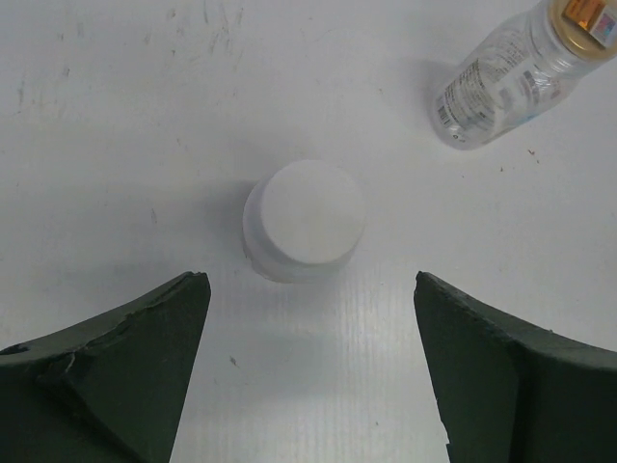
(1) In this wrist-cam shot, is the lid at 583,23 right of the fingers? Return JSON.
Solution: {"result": true}
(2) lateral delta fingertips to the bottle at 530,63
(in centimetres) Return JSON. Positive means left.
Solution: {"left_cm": -10.1}
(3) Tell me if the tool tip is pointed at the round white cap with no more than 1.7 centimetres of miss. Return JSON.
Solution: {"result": false}
